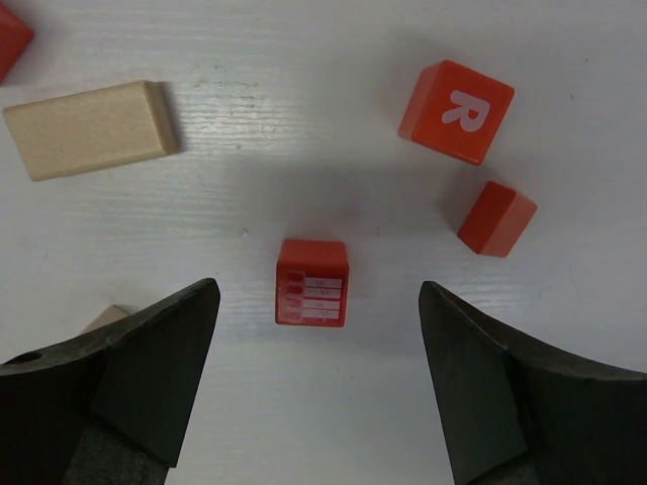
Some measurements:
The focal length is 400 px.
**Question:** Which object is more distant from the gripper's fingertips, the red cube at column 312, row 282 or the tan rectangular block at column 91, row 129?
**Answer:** tan rectangular block

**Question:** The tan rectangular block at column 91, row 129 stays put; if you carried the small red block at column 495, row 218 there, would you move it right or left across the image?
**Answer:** left

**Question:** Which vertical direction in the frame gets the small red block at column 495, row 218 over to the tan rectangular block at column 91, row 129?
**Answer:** up

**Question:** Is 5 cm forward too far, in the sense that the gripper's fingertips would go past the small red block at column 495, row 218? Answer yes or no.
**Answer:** yes

